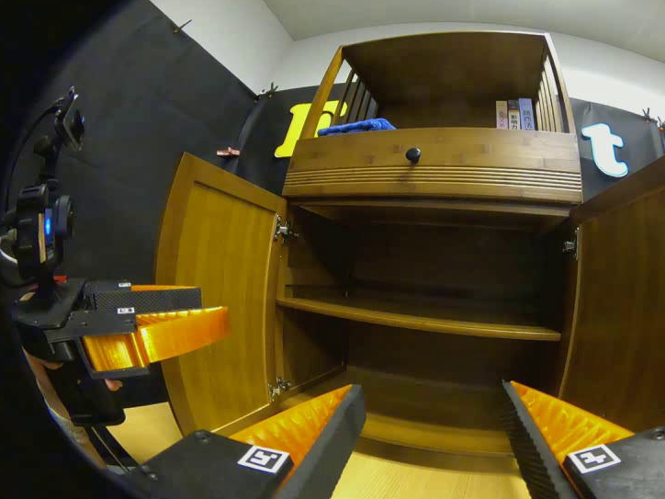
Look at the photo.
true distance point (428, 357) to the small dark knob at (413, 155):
0.63 m
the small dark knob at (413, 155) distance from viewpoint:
0.46 m
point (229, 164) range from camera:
1.20 m
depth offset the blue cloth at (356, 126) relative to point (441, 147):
0.14 m
